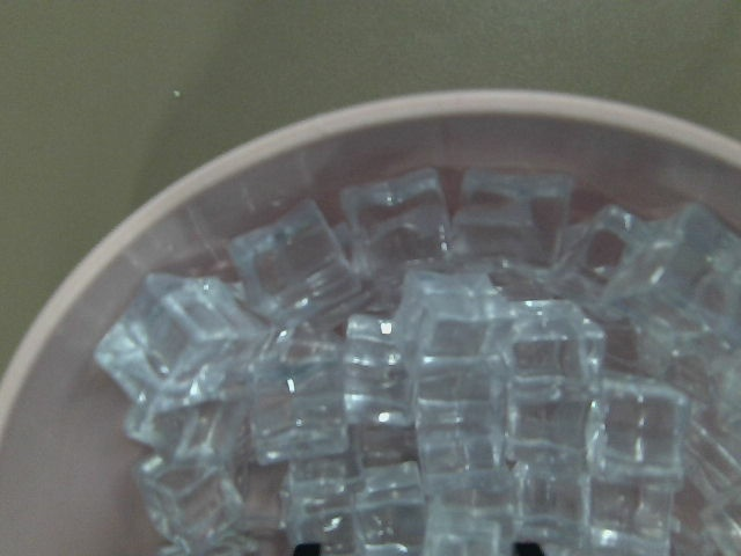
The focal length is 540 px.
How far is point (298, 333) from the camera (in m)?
0.14
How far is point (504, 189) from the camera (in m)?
0.14
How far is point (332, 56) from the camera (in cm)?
18.2
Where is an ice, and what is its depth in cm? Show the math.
Pixel: (294, 298)
Edges: (268, 226), (321, 323)
Size in the image = sqrt((321 - 268)^2 + (323 - 226)^2) = 111 px
Actual size ≈ 3.0 cm
Distance = focal length * actual size / size in the image = 540 * 3.0 / 111 = 14.6 cm
